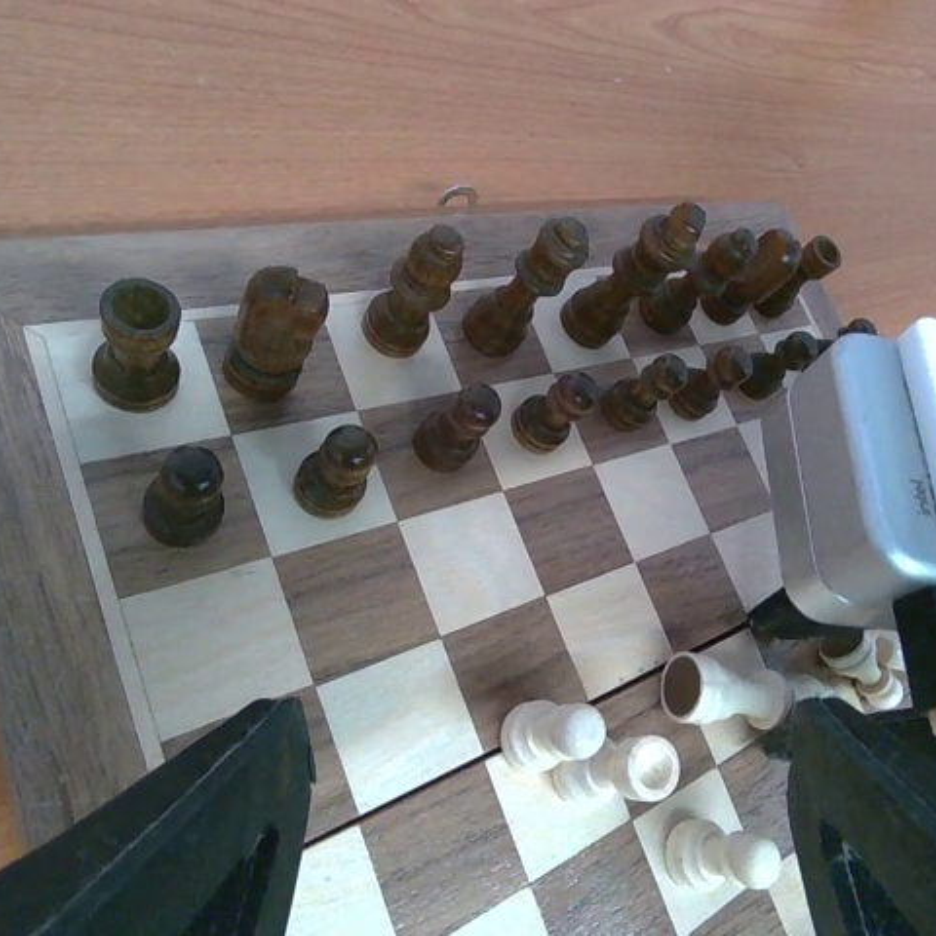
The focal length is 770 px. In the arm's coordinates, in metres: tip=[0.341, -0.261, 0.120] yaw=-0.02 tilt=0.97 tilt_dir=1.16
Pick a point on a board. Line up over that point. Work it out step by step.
Board: at (509, 580)
Going straight down, the gripper lands at: (364, 775)
Error right in the image ≈ 0.032 m
Error up in the image ≈ 0.047 m
Image right, in the arm's axes = (cos(yaw), sin(yaw)) = (cos(-0.02), sin(-0.02)) = (1.000, -0.020)
Image up, in the arm's axes = (-sin(yaw), cos(yaw)) = (0.020, 1.000)
Move = error right * image right + error up * image up = 0.032 * (1.000, -0.020) + 0.047 * (0.020, 1.000) = (0.033, 0.046) m
New position = tip + move = (0.341, -0.261) + (0.033, 0.046) = (0.374, -0.215) m
Distance to move = sqrt(0.033^2 + 0.046^2) = 0.057 m
Lined up before moving (within 0.02 m)? 0.057 >= 0.02, so no
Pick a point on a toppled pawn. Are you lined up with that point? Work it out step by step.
Toppled pawn: at (182, 511)
Going straight down, the gripper lands at: (364, 775)
Error right in the image ≈ -0.046 m
Error up in the image ≈ 0.044 m
Image right, in the arm's axes = (cos(yaw), sin(yaw)) = (cos(-0.02), sin(-0.02)) = (1.000, -0.020)
Image up, in the arm's axes = (-sin(yaw), cos(yaw)) = (0.020, 1.000)
Move = error right * image right + error up * image up = -0.046 * (1.000, -0.020) + 0.044 * (0.020, 1.000) = (-0.045, 0.045) m
New position = tip + move = (0.341, -0.261) + (-0.045, 0.045) = (0.296, -0.216) m
Distance to move = sqrt((-0.045)^2 + 0.045^2) = 0.064 m
Lined up (within 0.02 m)? 0.064 >= 0.02, so no
